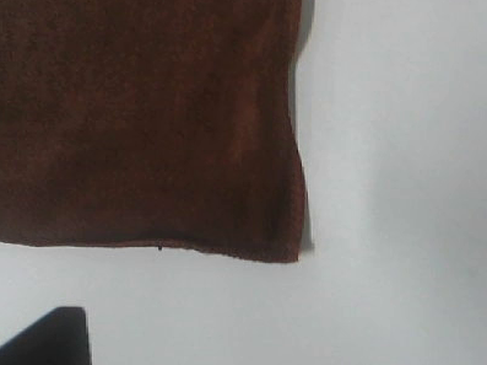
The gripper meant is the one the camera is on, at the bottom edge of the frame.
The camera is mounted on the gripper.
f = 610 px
Question: In the wrist view, how should the gripper be shifted to sit in line with the towel at (96, 74)?
Answer: 0.074 metres left and 0.028 metres up.

Question: fingertips to the towel at (96, 74), forward component along the tool axis only?
Answer: 0.141 metres.

